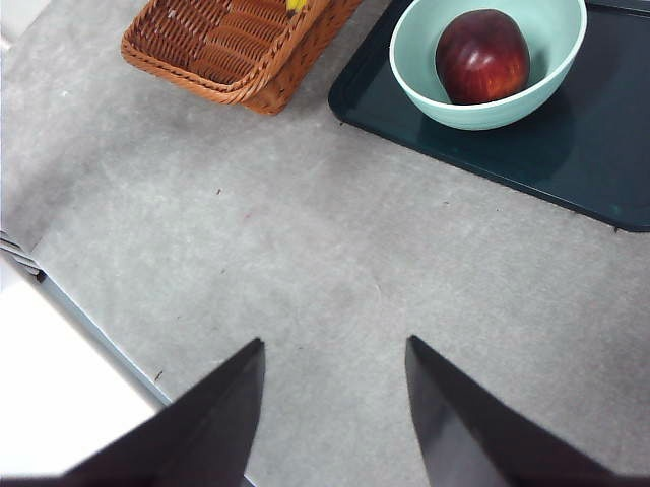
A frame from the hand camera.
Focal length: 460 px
### Pick the nearer of the dark tray near <570, 152> and the spot at <107, 115>.
The dark tray near <570, 152>.

### How far apart are the spot at <355, 406> and the spot at <615, 75> in real space, point to point?
27.9 centimetres.

### distance from camera to the green bowl near <478, 107>?
27.5 centimetres.

### For the spot at <407, 232> and the spot at <242, 37>, whose distance to the camera is larger?
The spot at <242, 37>.

